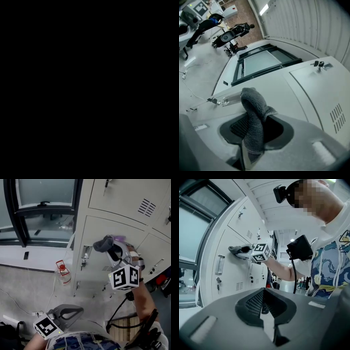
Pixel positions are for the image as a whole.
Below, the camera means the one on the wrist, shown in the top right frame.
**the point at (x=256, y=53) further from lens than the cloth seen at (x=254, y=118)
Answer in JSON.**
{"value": true}

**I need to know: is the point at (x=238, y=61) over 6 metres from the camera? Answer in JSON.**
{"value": false}

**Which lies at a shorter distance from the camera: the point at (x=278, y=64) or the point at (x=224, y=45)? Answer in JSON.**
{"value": "point at (x=278, y=64)"}

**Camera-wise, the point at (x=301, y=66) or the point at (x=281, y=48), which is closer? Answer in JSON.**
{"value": "point at (x=301, y=66)"}

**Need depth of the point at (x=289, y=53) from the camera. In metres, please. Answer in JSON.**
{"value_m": 1.72}

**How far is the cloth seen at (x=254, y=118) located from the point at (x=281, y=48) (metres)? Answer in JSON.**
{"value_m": 2.80}

